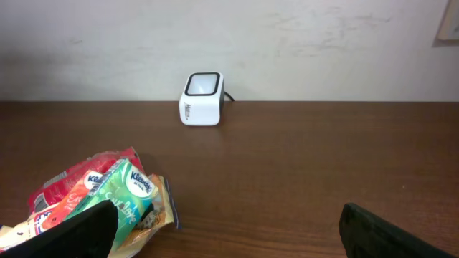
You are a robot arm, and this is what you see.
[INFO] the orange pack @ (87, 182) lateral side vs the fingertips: left
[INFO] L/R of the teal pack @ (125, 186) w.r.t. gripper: left
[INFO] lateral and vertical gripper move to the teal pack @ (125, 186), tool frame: left by 104 mm / down by 80 mm
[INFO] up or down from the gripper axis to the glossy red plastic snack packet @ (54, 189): down
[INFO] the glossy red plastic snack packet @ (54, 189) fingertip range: 318 mm
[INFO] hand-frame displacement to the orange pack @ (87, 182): left by 160 mm / down by 94 mm / forward by 140 mm
